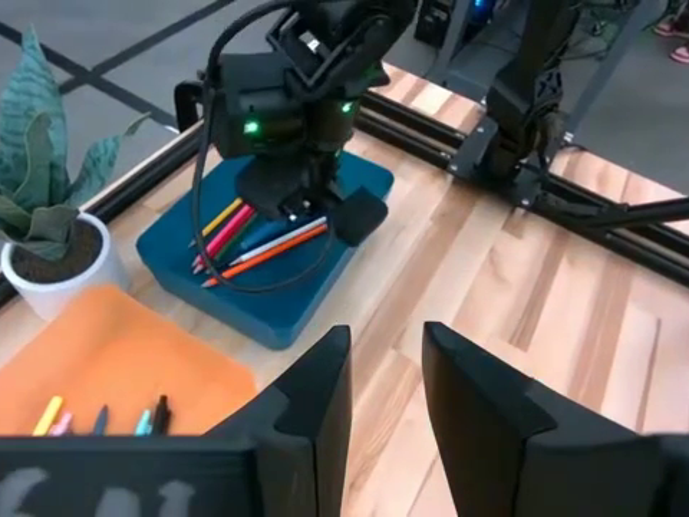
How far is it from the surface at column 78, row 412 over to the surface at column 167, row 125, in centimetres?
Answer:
165.5
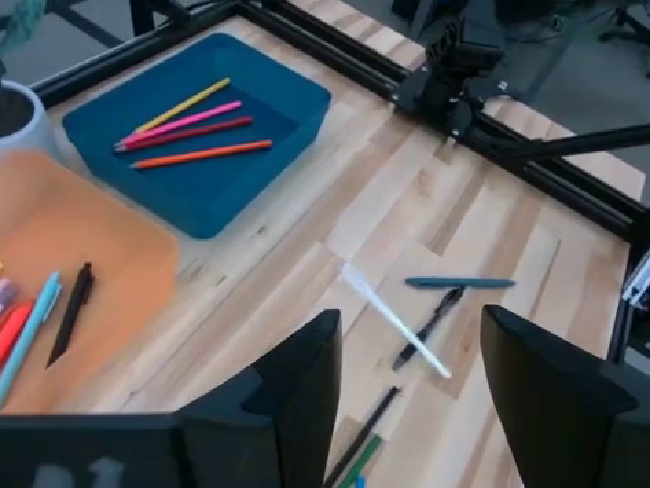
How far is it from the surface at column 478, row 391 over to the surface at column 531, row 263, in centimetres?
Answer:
20.4
